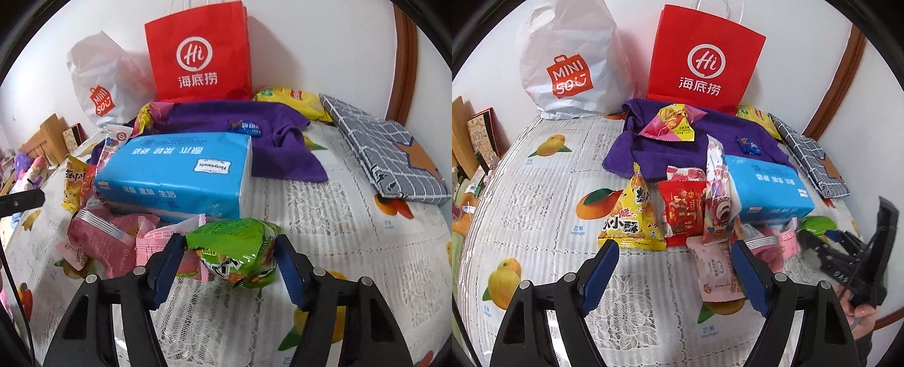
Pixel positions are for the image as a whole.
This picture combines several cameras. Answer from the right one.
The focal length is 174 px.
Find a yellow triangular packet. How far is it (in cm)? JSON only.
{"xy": [633, 214], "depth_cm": 15.7}
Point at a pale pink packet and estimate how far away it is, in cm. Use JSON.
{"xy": [717, 271], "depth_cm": 15.7}
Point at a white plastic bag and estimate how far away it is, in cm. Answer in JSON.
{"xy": [567, 64], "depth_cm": 20.8}
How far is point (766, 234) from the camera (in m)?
0.19
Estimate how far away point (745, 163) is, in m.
0.21
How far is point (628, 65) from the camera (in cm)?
29.4
